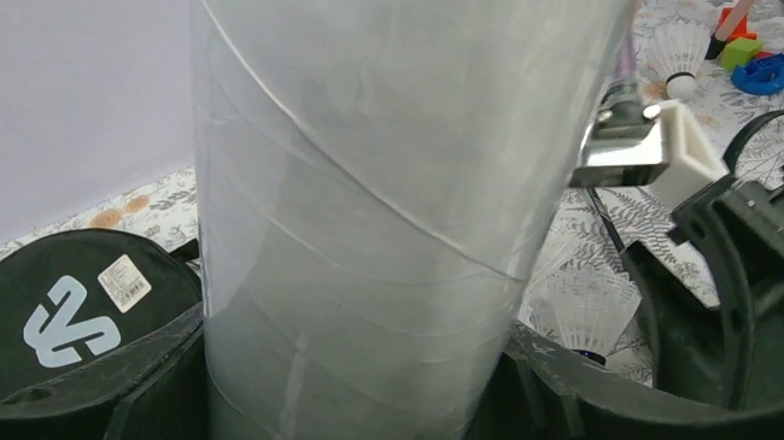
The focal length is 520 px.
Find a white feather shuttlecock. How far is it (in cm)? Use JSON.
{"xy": [680, 40], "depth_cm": 62.7}
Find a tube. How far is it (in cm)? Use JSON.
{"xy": [403, 63], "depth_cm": 5.9}
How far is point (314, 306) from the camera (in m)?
0.076
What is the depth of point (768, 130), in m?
0.487
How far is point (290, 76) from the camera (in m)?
0.062
